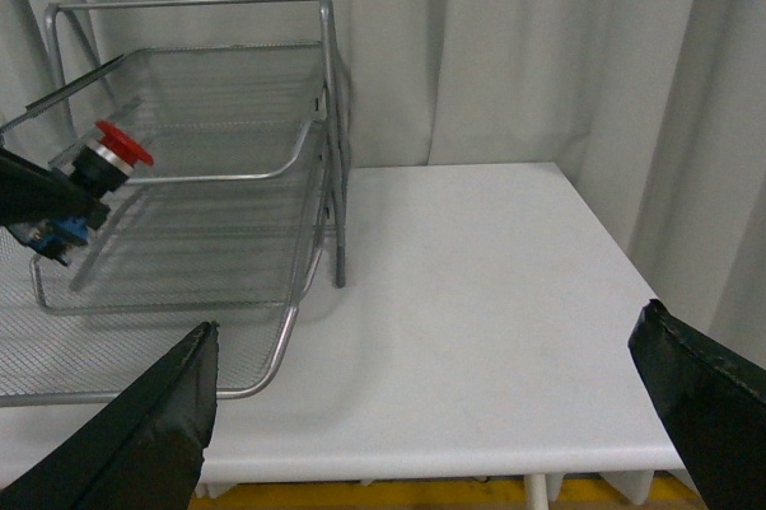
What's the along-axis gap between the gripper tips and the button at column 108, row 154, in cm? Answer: ~16.8 cm
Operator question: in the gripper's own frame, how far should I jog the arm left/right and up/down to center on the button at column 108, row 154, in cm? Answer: 14.2 cm left, then 3.7 cm down
